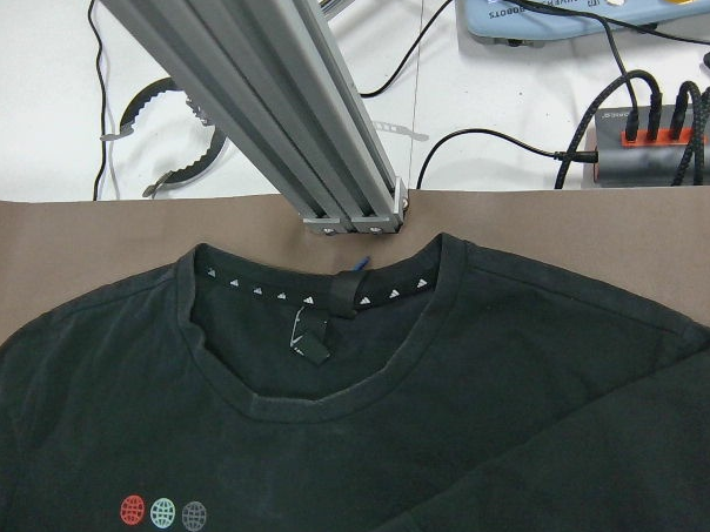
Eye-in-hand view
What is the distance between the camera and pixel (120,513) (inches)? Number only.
14.1
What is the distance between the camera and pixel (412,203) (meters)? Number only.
0.366
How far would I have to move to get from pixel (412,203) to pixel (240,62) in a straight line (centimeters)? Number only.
18.0
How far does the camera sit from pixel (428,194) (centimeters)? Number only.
36.6
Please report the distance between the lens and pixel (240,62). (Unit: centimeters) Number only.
21.1
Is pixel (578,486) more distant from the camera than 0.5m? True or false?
false
